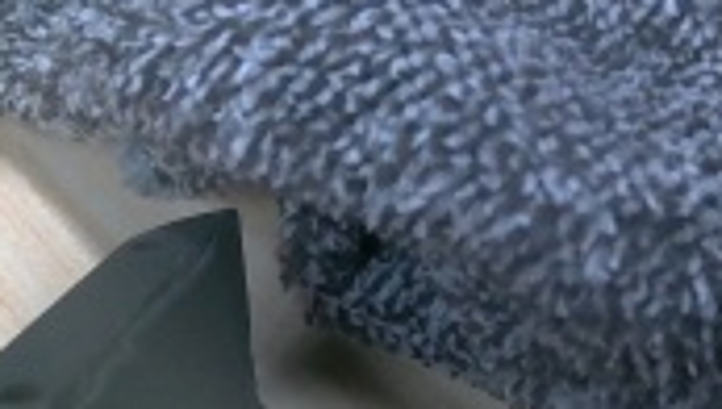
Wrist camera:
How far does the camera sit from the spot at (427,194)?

7.2 cm or so.

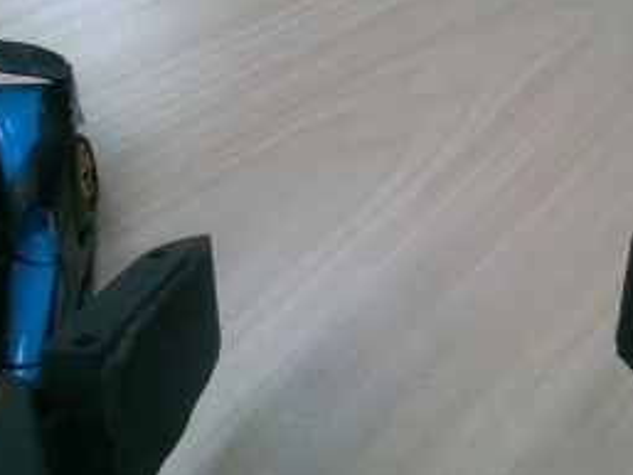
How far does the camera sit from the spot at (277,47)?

20.6 cm or so.

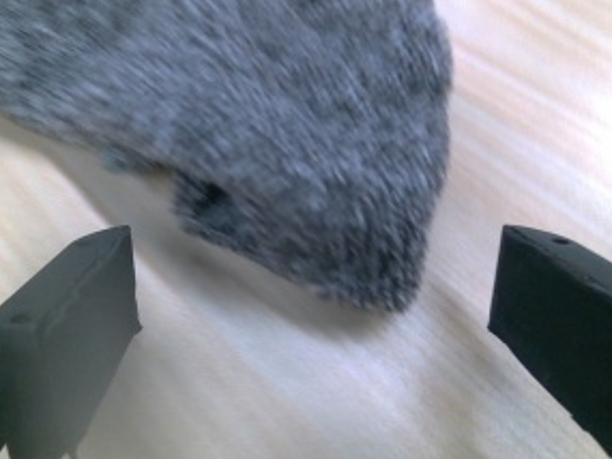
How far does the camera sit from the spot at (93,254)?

7.6 cm or so.

